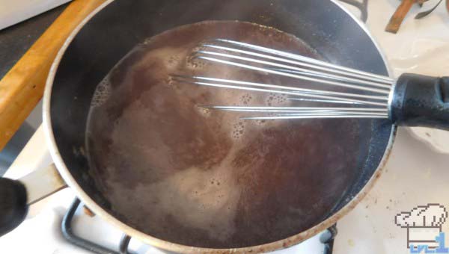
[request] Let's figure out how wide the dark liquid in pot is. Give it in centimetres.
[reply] Maybe 17.1 centimeters.
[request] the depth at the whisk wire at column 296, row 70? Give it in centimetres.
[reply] Depth: 30.6 centimeters.
